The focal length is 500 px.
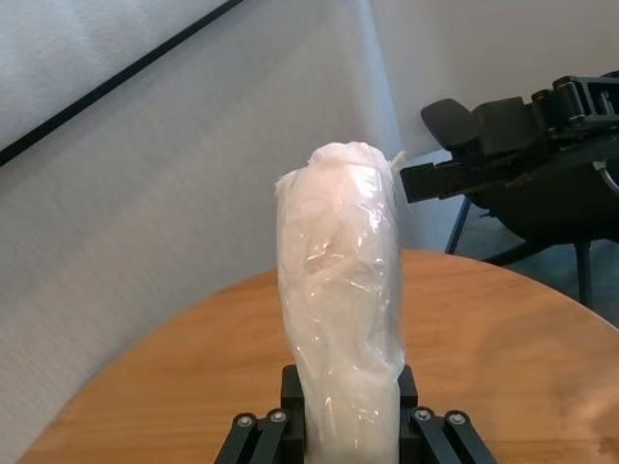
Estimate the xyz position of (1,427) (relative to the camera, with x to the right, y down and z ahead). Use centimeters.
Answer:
(-30.3, 19.3, 49.2)

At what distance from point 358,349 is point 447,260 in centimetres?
36.9

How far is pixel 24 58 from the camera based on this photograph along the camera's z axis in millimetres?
496

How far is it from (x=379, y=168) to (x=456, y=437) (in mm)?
96

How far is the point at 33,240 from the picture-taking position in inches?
20.53

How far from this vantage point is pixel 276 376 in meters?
0.47

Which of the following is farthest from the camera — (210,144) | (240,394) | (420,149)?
(420,149)

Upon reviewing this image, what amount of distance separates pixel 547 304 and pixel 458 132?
676mm

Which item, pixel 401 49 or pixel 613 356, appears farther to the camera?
pixel 401 49

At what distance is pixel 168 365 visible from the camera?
1.747ft

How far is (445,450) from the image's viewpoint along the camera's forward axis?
13.1 centimetres

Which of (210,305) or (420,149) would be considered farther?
(420,149)

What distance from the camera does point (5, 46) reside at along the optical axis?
1.580ft

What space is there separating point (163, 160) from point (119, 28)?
0.17 m

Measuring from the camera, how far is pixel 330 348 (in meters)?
0.15

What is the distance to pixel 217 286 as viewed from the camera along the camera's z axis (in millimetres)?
749

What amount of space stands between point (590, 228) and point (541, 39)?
405mm

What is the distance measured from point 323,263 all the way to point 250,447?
5.8cm

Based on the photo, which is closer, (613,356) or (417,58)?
(613,356)

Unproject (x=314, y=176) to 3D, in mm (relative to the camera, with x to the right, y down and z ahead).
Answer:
(2, -20, 178)

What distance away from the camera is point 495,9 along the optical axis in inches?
40.74

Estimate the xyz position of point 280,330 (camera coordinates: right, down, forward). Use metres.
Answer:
(-0.030, 0.100, 0.510)

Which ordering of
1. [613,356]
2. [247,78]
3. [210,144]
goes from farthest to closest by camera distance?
1. [247,78]
2. [210,144]
3. [613,356]
